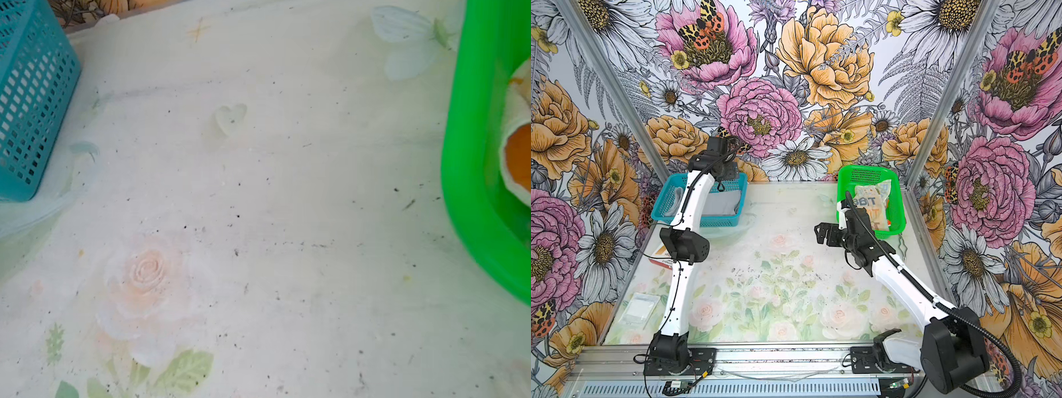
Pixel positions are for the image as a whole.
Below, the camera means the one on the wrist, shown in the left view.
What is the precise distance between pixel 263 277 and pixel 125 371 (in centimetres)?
13.5

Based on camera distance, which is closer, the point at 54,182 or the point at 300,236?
the point at 300,236

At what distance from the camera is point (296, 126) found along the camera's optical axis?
1.135 feet

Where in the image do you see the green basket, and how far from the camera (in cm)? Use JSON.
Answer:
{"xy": [480, 93], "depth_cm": 19.8}

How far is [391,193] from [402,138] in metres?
0.044

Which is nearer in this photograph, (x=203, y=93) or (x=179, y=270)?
(x=179, y=270)

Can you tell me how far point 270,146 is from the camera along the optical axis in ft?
1.135

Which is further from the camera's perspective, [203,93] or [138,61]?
[138,61]

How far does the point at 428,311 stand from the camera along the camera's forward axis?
0.829 ft

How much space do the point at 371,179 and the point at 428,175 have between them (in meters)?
0.038

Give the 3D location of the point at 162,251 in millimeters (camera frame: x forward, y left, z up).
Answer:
(338, 94, -45)

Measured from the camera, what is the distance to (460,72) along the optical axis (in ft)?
0.666

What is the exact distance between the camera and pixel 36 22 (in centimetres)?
40.7

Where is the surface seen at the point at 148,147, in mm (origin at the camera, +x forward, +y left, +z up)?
(398, 124, 49)

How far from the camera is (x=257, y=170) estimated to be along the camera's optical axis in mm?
340

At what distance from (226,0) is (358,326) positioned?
366 millimetres

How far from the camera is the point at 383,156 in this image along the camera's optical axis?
0.307 metres

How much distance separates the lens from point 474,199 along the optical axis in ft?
0.588

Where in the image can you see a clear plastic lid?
(4, 217)
